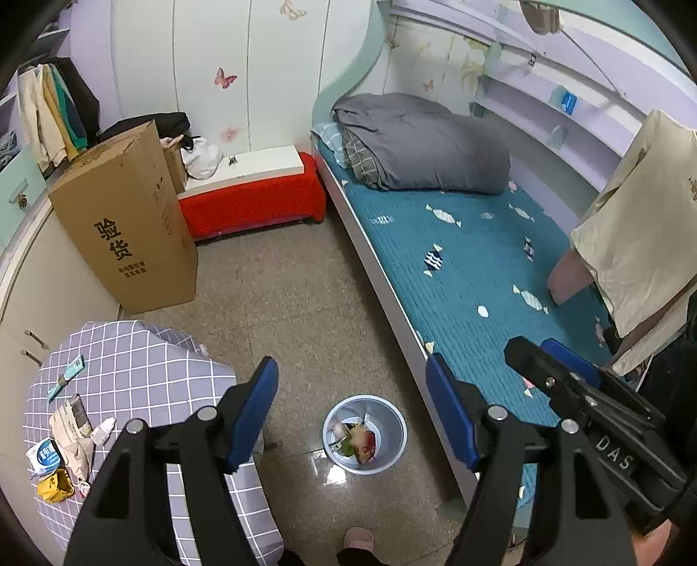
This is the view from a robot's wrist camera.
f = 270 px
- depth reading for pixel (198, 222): 1206 mm
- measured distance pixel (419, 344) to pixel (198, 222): 1213 mm
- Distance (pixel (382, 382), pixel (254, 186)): 1085 mm
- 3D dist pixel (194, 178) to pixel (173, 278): 546 mm
